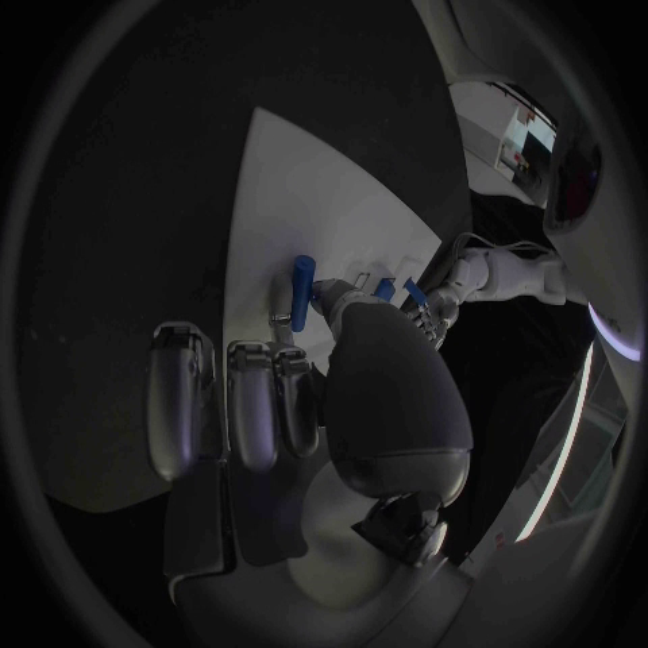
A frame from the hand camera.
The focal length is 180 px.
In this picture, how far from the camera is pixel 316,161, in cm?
approximately 9.2 centimetres

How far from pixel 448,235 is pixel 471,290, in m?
approximately 0.136 metres

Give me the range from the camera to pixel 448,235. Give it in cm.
approximately 34.6 centimetres

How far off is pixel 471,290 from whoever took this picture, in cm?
approximately 37.2 centimetres

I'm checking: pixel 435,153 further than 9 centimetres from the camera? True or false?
true

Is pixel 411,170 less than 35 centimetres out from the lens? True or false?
true

